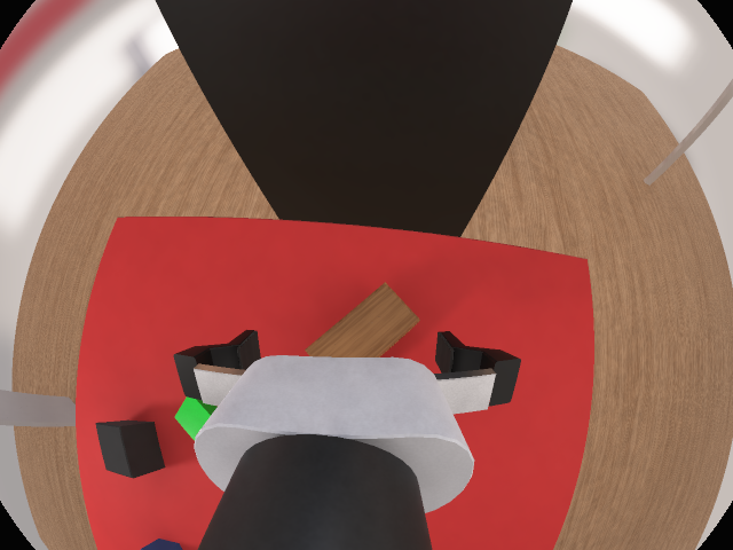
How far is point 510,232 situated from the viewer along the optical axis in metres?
1.237

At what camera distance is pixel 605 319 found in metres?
1.049

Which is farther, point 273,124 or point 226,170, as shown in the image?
point 226,170

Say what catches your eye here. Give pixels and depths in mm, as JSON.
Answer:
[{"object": "block", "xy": [367, 328], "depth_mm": 173}]

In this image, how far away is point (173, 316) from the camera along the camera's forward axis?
220 mm

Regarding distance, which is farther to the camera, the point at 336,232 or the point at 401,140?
the point at 401,140

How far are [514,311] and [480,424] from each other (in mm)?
100

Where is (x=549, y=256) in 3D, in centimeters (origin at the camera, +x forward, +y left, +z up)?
(22.1, -18.0, 1.9)

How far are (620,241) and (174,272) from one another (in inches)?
83.23

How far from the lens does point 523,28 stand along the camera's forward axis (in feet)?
0.719

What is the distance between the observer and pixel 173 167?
60.95 inches

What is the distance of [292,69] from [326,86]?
72mm

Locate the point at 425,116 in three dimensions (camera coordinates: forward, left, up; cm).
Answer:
(43.8, -11.2, 30.0)

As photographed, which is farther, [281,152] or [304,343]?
[281,152]

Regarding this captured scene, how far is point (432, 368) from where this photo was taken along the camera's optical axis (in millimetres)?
197

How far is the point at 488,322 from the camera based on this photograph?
8.09 inches

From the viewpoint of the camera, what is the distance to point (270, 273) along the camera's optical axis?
22.9 centimetres

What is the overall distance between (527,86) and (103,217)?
2812mm
